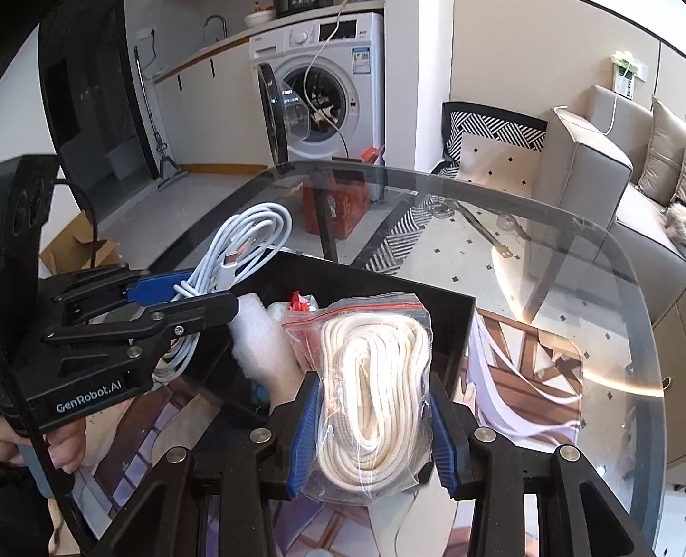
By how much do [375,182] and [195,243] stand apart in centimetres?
31.6

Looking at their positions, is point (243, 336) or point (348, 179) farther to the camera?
point (348, 179)

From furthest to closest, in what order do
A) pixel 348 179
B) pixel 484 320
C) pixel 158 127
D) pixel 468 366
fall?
pixel 158 127
pixel 348 179
pixel 484 320
pixel 468 366

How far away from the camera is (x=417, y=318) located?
5.51 inches

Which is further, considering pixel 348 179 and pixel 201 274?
pixel 348 179

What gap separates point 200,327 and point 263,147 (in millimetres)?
1619

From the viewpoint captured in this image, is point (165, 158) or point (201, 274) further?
point (165, 158)

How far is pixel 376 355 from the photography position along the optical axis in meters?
0.12

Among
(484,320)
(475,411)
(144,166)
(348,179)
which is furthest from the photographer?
(144,166)

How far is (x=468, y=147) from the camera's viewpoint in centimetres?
135.2

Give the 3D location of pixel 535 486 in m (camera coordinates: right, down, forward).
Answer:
(0.052, 0.057, 0.052)

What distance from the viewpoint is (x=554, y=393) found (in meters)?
0.18

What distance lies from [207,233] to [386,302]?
14.39 inches

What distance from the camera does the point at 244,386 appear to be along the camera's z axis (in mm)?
219

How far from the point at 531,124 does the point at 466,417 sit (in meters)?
1.56

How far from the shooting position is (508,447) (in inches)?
2.39

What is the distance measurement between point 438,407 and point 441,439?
0.01 m

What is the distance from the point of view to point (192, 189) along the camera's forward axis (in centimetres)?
172.8

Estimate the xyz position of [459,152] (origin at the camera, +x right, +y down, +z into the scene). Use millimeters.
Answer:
(610, -704, 1398)

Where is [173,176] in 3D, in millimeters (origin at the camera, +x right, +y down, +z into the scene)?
(-1343, -825, 1915)

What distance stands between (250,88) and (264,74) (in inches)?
23.42

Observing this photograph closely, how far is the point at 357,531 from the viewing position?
136mm

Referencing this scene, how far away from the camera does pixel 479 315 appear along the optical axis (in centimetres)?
25.1
